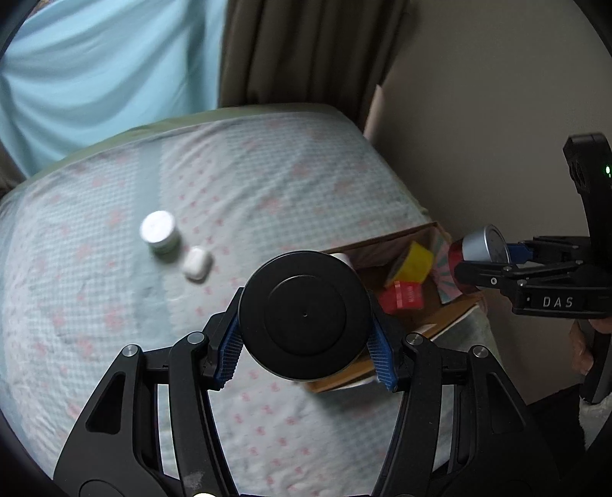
Prompt: The black-lidded jar @ <305, 315> is less than 1 inch from camera, true? Answer in JSON.
Response: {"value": false}

